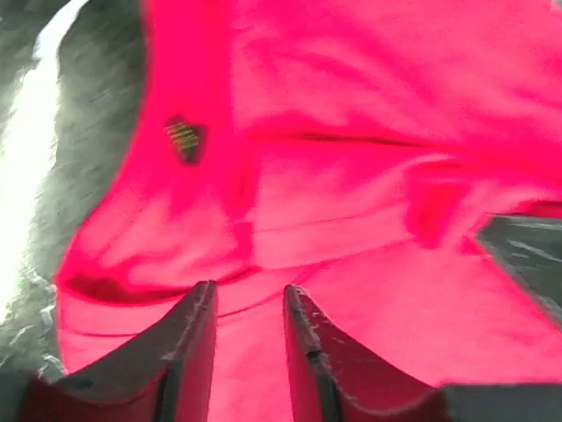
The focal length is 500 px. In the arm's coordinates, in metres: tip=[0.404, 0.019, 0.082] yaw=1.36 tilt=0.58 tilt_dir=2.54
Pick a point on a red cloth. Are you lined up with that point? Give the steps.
Red cloth: at (390, 93)
Going straight down, the gripper lands at: (212, 225)
Gap right in the image ≈ 0.072 m
Gap up in the image ≈ 0.054 m
Image right, in the arm's axes = (cos(yaw), sin(yaw)) = (cos(1.36), sin(1.36)) = (0.209, 0.978)
Image up, in the arm's axes = (-sin(yaw), cos(yaw)) = (-0.978, 0.209)
Move = gap right × image right + gap up × image up = 0.072 × (0.209, 0.978) + 0.054 × (-0.978, 0.209) = (-0.038, 0.082) m
Goal = tip + move = (0.404, 0.019) + (-0.038, 0.082) = (0.366, 0.101) m
Length of the move = √((-0.038)² + 0.082²) = 0.090 m
Lined up (within 0.02 m)? 0.090 ≥ 0.02, so no
